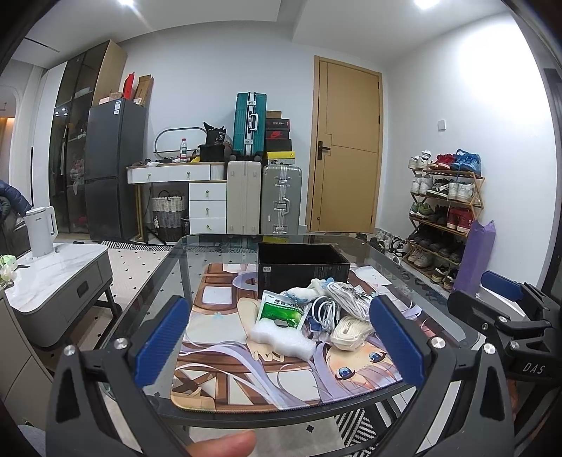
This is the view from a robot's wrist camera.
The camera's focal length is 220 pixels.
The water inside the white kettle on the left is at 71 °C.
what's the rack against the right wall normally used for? It's for storing shoes.
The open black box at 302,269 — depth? That's 15.1 inches.
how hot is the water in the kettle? The water is at 71 °C.
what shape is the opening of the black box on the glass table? The opening is rectangular.
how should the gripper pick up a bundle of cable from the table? grip the whole bundle, avoid snagging loops
